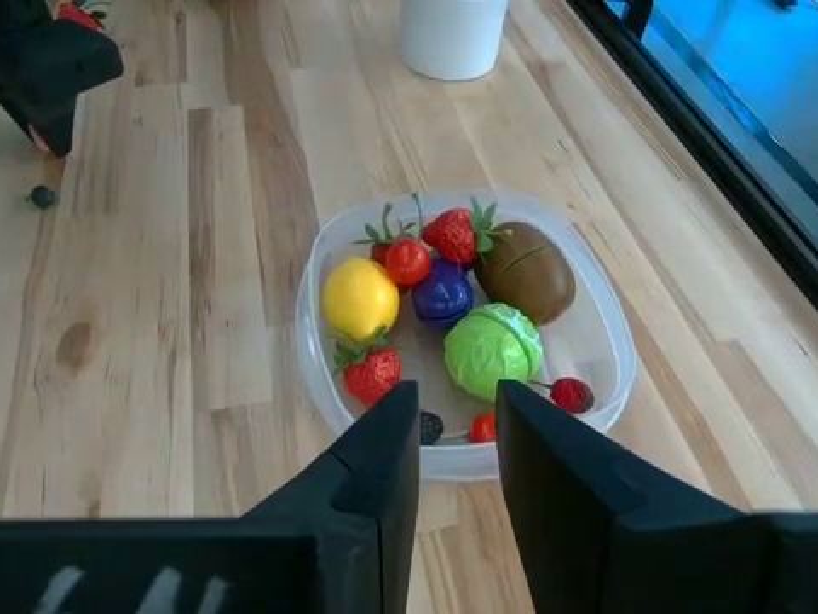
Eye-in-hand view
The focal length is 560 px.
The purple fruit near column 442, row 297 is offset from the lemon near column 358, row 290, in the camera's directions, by 5 centimeters right, 0 centimeters down and 1 centimeter forward.
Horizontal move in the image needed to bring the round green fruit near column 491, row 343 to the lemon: left.
